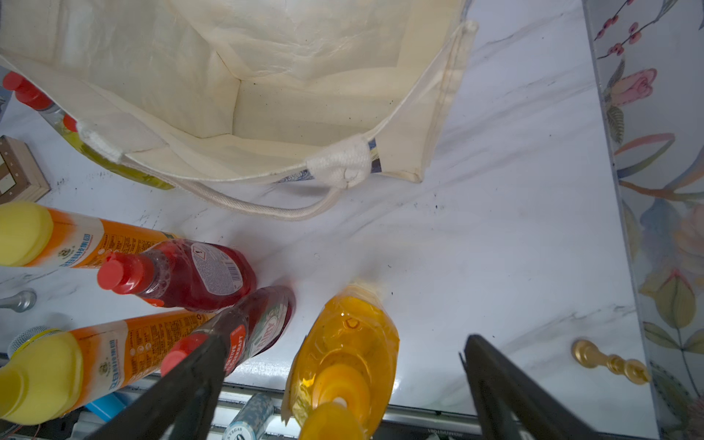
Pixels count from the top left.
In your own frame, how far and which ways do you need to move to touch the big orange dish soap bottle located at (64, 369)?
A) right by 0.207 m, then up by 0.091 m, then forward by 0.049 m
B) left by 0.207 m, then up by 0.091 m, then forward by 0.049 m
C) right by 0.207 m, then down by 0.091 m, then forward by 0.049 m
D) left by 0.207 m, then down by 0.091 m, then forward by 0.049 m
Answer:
D)
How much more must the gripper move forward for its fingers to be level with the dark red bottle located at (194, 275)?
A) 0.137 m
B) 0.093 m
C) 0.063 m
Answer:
A)
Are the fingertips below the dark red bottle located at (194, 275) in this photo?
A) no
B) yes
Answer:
B)
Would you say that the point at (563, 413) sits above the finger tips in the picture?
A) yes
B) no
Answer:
B)
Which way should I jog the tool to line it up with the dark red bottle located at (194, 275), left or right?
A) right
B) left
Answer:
B)
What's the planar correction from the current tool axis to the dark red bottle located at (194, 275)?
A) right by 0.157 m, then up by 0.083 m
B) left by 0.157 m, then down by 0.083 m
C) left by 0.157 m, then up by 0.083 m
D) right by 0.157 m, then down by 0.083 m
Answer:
B)
